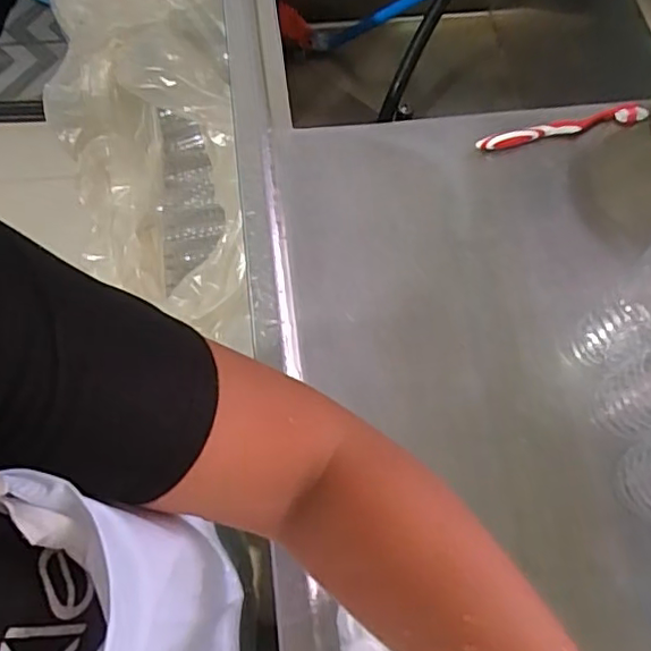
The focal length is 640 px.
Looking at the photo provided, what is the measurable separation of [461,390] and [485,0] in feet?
2.820

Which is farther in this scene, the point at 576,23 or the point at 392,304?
the point at 576,23

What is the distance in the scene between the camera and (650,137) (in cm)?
67.5

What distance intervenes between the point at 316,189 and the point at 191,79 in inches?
17.74

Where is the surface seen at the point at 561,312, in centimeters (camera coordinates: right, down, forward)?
(20.6, -1.2, 55.4)

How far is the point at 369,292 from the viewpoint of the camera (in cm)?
61.5

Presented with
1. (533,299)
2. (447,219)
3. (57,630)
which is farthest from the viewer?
(447,219)

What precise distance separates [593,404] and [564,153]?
0.872 ft

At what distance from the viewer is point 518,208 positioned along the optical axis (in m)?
0.629

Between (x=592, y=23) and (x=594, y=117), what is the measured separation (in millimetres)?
554

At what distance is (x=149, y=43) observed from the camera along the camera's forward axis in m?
1.024

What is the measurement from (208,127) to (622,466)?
0.796 metres

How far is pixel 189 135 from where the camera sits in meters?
1.224

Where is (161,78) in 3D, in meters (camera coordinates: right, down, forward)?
(-0.252, -0.381, 0.971)

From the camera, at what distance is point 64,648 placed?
0.242m

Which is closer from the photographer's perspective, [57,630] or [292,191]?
[57,630]

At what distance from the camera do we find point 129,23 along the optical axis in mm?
1025

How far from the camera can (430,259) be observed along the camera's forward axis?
626 mm

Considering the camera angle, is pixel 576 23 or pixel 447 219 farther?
pixel 576 23

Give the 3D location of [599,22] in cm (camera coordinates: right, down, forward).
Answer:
(47.7, -52.8, 106.8)

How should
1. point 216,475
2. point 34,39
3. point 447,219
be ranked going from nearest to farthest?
1. point 216,475
2. point 447,219
3. point 34,39

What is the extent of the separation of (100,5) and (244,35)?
0.448 m

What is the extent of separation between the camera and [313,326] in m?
0.590
